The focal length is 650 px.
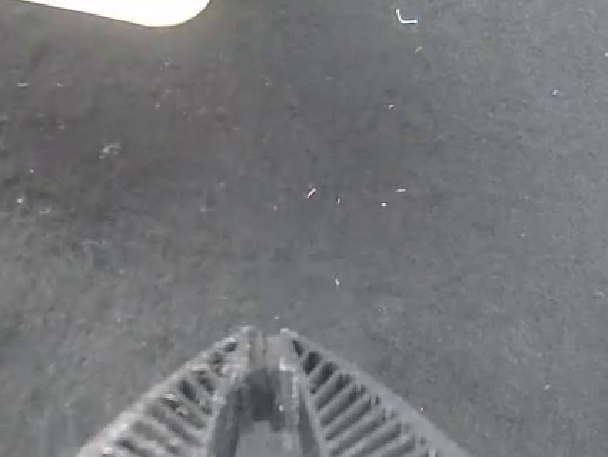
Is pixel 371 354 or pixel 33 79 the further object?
pixel 33 79

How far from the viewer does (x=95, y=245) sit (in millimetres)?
180

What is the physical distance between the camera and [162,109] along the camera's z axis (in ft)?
0.655

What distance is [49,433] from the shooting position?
158 mm

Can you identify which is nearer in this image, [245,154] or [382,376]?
[382,376]

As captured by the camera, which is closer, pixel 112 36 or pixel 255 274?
pixel 255 274

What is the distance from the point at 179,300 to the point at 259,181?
0.138ft

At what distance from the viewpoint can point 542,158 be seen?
19.8 centimetres

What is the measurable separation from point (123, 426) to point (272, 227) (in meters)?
0.089

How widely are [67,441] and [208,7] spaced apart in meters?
0.140

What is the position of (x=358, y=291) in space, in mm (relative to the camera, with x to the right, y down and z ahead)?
(15, 17, 177)

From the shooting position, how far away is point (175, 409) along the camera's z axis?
0.110 meters

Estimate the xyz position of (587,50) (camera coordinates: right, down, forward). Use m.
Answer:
(0.094, -0.059, 0.217)

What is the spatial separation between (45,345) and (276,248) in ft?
0.213

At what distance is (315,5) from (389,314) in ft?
0.358

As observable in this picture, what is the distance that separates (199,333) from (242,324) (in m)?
0.011

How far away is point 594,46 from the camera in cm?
21.7

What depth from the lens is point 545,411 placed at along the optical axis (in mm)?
164

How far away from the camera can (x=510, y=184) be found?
19.3 cm

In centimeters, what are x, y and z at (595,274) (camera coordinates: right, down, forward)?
(8.3, 1.3, 18.2)

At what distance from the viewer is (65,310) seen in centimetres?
17.1
